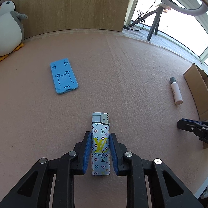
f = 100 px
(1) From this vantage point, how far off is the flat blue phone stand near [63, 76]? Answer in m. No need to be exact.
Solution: Approximately 0.16 m.
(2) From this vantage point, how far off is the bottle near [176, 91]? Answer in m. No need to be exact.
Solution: Approximately 0.18 m.
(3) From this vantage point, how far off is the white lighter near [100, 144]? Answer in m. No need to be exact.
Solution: Approximately 0.11 m.
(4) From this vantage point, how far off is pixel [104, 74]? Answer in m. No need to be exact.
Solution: Approximately 0.18 m.
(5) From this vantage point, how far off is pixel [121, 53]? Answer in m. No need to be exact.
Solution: Approximately 0.22 m.
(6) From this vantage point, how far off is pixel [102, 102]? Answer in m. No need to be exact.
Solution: Approximately 0.15 m.
